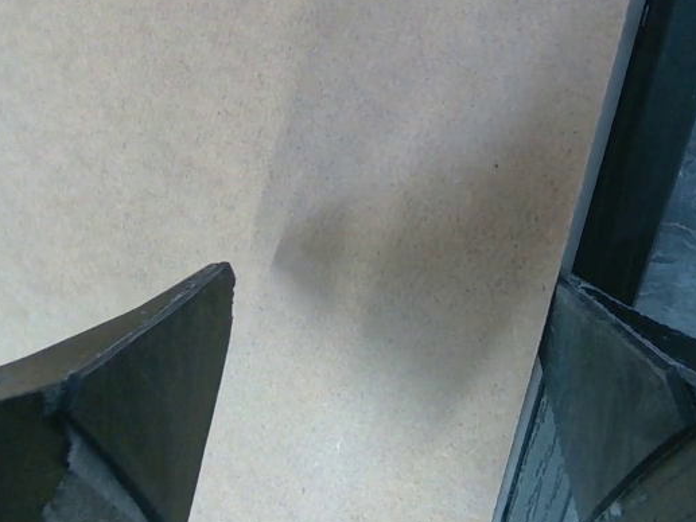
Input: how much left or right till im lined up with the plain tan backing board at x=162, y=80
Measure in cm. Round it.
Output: left 7 cm
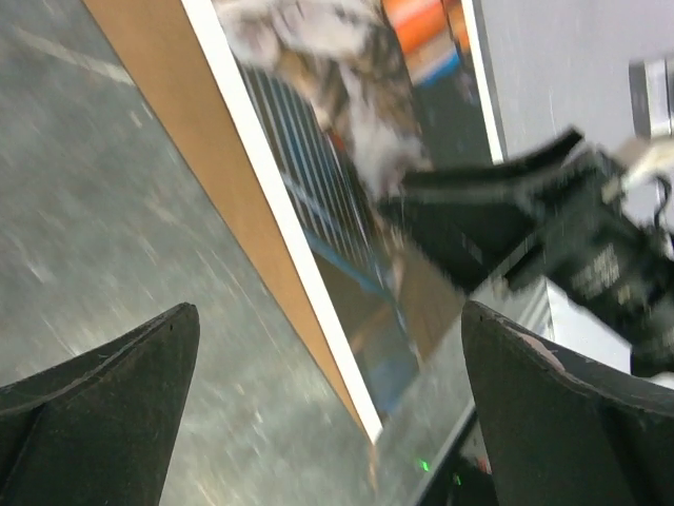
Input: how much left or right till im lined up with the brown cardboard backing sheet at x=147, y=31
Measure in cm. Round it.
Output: left 8 cm
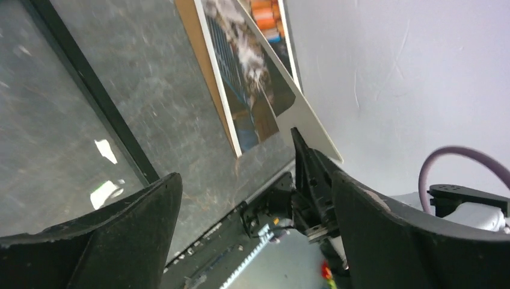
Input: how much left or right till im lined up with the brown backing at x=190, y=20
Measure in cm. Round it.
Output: left 11 cm
